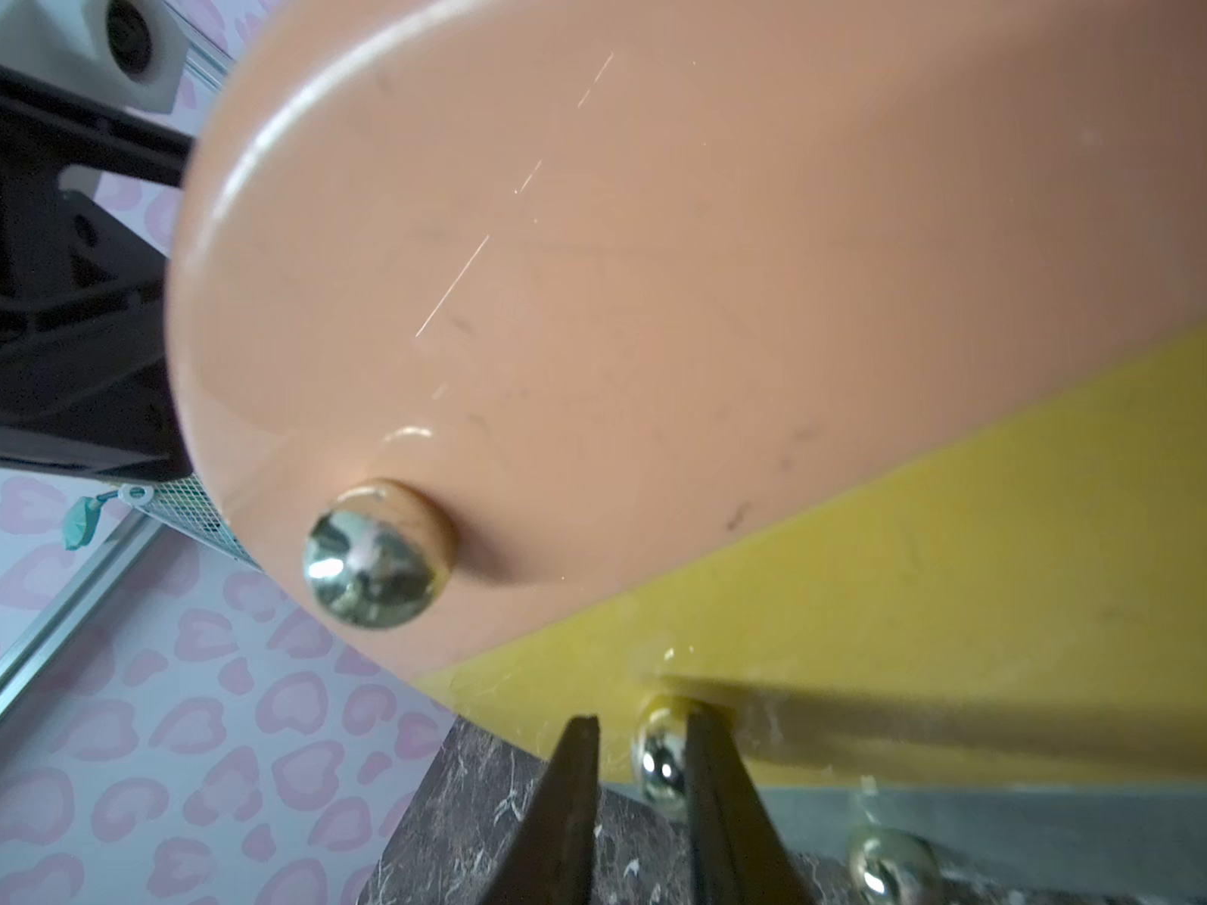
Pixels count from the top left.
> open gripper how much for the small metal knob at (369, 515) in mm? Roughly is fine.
About 19 mm.
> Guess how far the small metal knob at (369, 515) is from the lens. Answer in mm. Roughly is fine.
About 71 mm.
